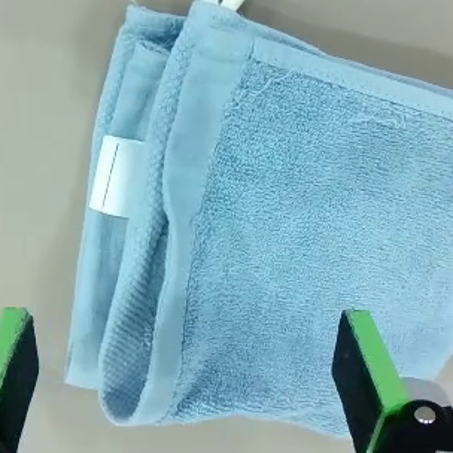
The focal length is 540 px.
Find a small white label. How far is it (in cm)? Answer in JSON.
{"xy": [119, 170], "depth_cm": 20.5}
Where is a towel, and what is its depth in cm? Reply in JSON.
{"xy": [315, 185], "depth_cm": 20.4}
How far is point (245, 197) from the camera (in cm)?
20.5
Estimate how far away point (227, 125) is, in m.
0.193
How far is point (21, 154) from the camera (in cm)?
21.3
